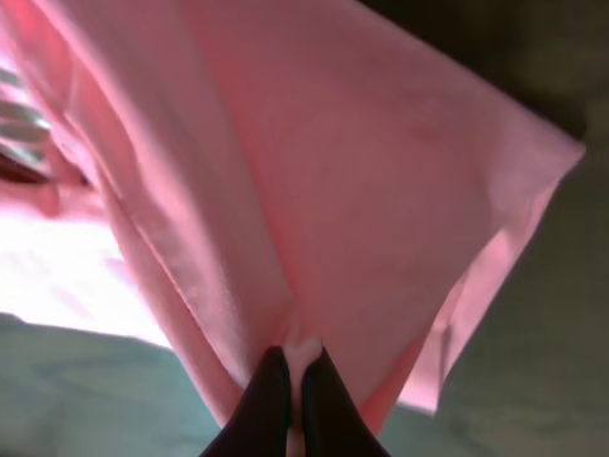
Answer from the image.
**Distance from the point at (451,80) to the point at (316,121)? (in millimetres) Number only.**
59

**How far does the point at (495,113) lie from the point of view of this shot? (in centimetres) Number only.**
17.5

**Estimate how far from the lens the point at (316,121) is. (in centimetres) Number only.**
18.3

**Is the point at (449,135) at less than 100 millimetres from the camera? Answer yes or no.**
No

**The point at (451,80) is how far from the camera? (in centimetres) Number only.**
17.2

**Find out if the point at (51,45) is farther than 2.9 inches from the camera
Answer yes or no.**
Yes

